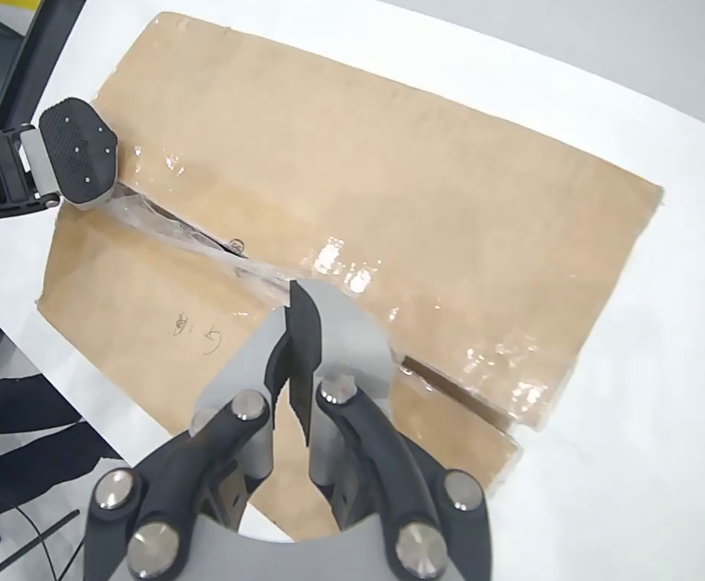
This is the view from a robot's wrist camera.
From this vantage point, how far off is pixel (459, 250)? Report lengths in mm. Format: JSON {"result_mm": 170}
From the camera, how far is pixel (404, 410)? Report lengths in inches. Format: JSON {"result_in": 6.8}
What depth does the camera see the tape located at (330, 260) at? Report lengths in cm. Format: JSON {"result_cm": 17.8}
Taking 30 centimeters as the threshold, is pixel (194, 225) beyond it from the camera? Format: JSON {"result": false}
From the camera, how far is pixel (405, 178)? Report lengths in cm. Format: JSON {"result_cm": 18.0}
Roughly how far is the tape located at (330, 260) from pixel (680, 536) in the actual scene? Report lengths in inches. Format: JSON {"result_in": 14.2}
